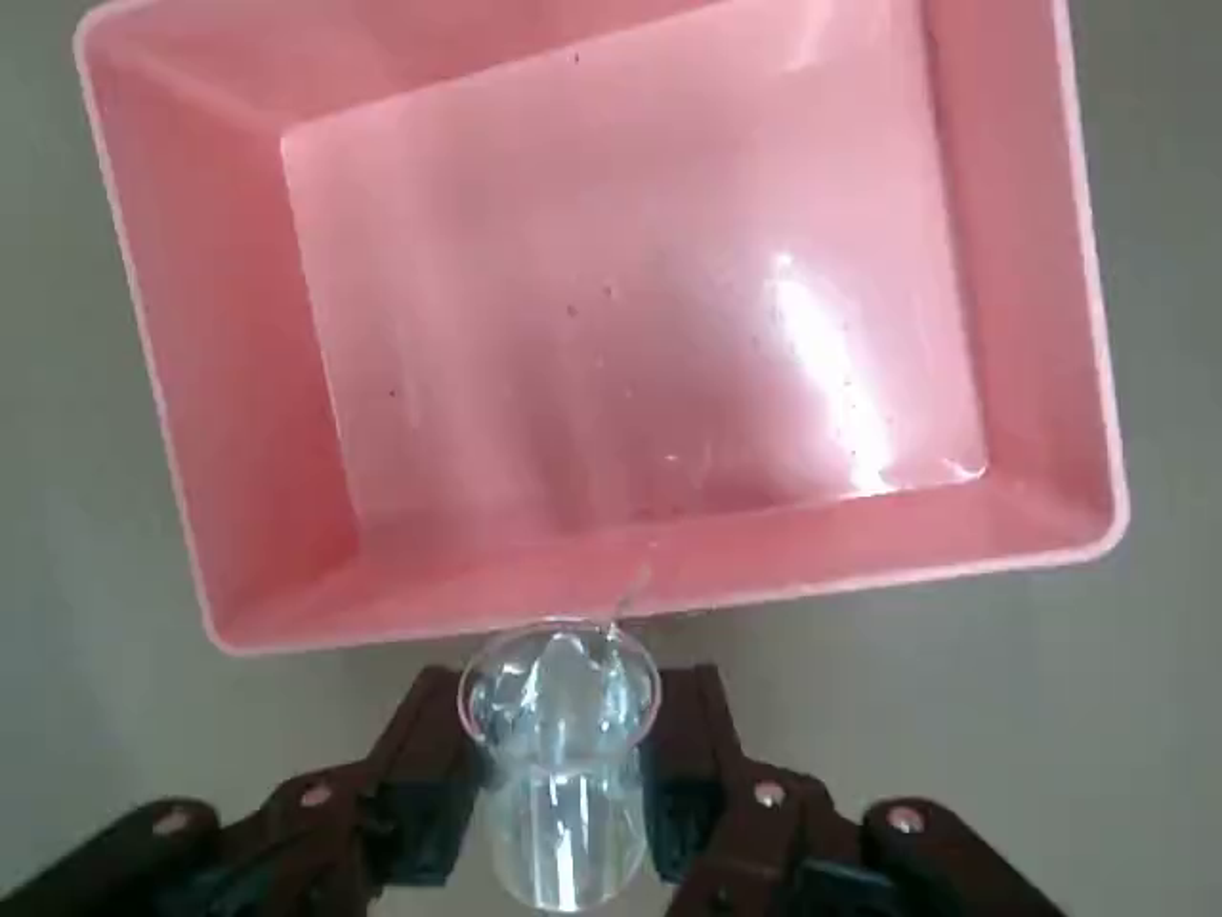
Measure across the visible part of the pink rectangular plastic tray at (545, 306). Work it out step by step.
Real size ≈ 31.8 cm
Opposite edges: (142, 332), (1091, 239)
Apparent size = √((1091 − 142)² + (332 − 239)²) = 954 px
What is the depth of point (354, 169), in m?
0.352
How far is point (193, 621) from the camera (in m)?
0.404
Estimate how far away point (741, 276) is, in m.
0.324
